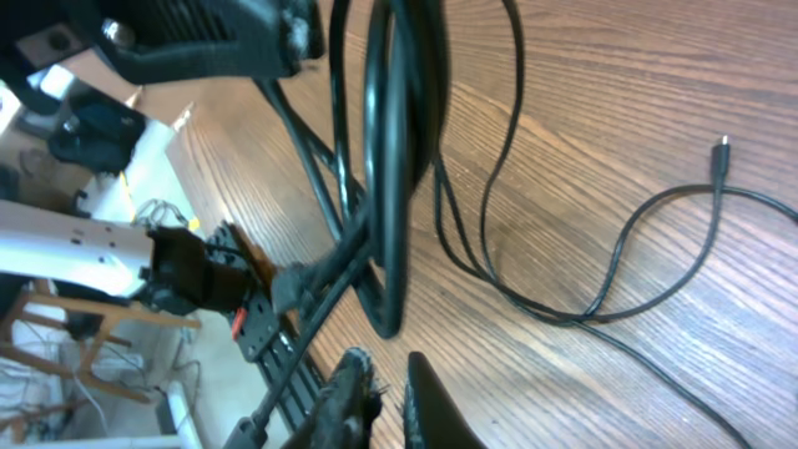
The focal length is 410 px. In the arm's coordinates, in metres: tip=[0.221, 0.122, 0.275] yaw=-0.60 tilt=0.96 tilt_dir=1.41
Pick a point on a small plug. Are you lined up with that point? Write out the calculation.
Small plug: at (721, 150)
Going straight down, the gripper lands at: (581, 388)
Error right in the picture ≈ 0.135 m
Error up in the picture ≈ 0.177 m
Picture right, in the arm's axes = (cos(yaw), sin(yaw)) = (cos(-0.60), sin(-0.60)) = (0.825, -0.565)
Picture up, in the arm's axes = (-sin(yaw), cos(yaw)) = (0.565, 0.825)
Move = error right · picture right + error up · picture up = 0.135 · (0.825, -0.565) + 0.177 · (0.565, 0.825) = (0.211, 0.070) m
Goal = tip + move = (0.221, 0.122) + (0.211, 0.070) = (0.432, 0.192) m
Length of the move = √(0.211² + 0.070²) = 0.222 m
Lined up (within 0.02 m)? 0.222 ≥ 0.02, so no
